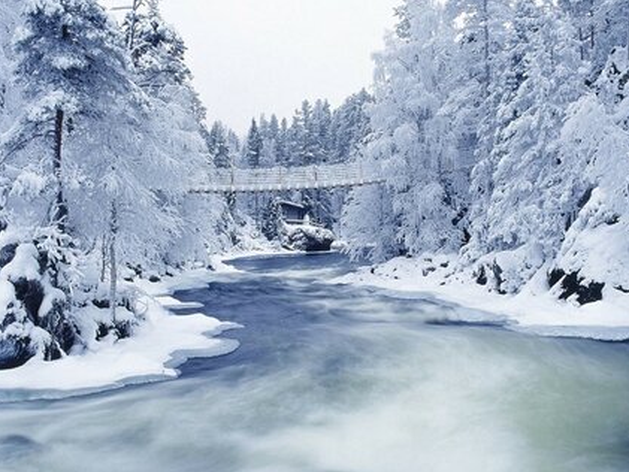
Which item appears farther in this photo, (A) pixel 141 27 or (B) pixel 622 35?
(B) pixel 622 35

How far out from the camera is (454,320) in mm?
17068

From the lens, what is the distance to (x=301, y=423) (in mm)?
8650

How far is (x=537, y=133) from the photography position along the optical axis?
20.3m

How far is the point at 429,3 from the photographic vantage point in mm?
28115

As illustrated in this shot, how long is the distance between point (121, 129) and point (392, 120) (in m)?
17.8

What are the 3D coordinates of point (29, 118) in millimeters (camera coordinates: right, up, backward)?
(-6172, 2537, -11641)

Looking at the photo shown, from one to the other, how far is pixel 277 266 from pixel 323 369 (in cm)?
3300

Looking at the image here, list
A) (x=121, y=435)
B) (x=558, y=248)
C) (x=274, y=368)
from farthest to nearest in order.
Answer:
(x=558, y=248)
(x=274, y=368)
(x=121, y=435)

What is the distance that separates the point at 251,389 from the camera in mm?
10504

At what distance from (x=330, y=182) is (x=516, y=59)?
52.1 ft

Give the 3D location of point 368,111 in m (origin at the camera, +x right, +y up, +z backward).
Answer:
(3.04, 6.96, -28.87)

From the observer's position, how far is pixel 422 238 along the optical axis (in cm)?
2725

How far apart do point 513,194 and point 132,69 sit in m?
15.3

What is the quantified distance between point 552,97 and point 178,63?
21117 millimetres

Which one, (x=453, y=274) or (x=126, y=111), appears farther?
(x=453, y=274)

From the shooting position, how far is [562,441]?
725cm

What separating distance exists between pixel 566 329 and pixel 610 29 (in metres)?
28.4

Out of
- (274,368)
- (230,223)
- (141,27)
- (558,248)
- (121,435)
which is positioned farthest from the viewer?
(230,223)

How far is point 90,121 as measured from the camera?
12925mm

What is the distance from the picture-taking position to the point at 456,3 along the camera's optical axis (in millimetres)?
27439

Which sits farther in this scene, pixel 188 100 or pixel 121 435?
pixel 188 100

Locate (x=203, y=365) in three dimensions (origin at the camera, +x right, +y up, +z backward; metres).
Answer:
(-2.60, -3.06, -12.30)
